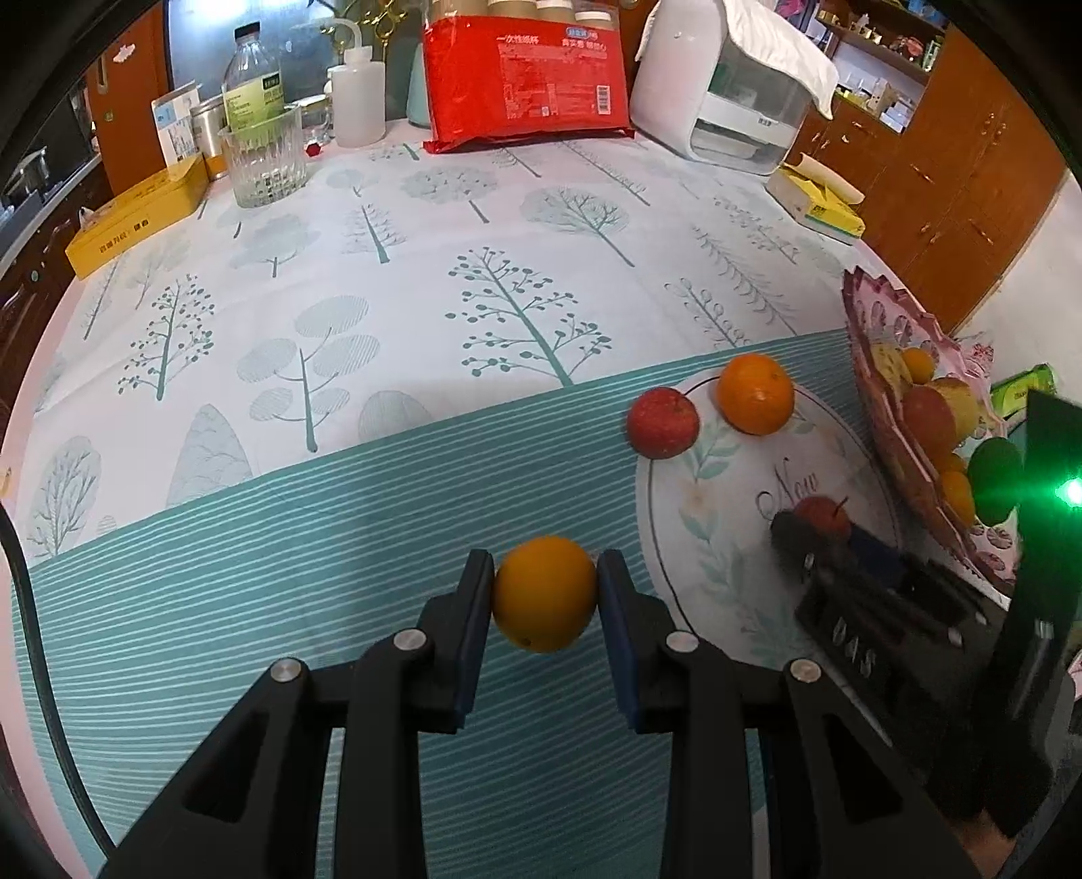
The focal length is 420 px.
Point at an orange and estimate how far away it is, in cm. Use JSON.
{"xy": [757, 398], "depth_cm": 18.9}
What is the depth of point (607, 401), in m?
0.207
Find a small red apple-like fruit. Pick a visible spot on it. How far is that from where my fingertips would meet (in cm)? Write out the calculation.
Where the fingertips would meet: pixel (537, 566), depth: about 13.1 cm
Small red apple-like fruit: pixel (663, 419), depth: about 17.5 cm
Forward = object depth - fingertip depth = 17.5 - 13.1 = 4.4 cm
Right of the fingertips: about 5.4 cm
Down from the fingertips: about -5.1 cm
Distance = sqrt(forward^2 + right^2 + down^2) = sqrt(4.4^2 + 5.4^2 + (-5.1)^2) = 8.6 cm
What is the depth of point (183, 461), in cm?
15.3
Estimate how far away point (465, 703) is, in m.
0.068
